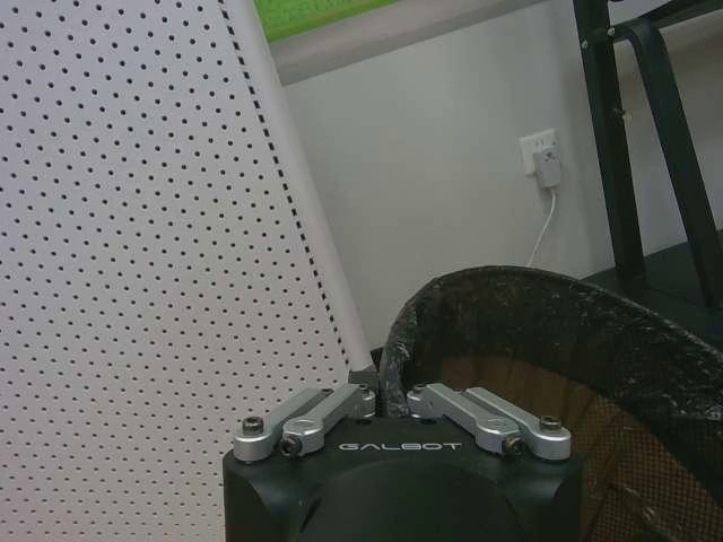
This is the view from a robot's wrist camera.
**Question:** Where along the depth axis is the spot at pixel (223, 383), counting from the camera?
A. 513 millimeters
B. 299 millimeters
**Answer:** A.

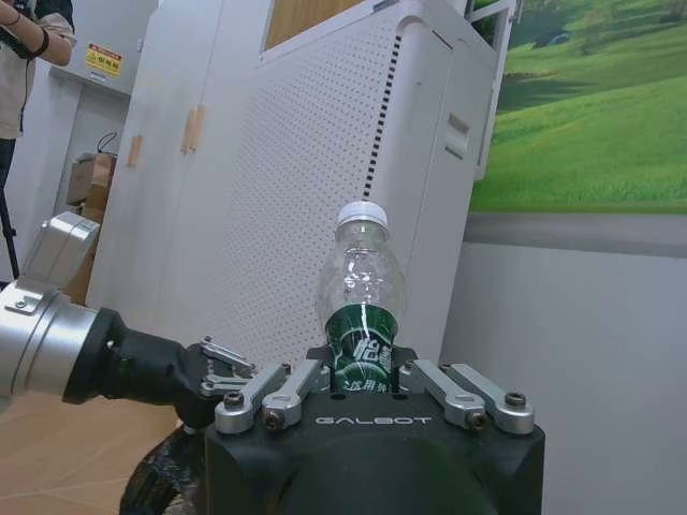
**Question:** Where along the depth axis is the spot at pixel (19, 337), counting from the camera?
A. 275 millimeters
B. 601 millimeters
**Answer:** A.

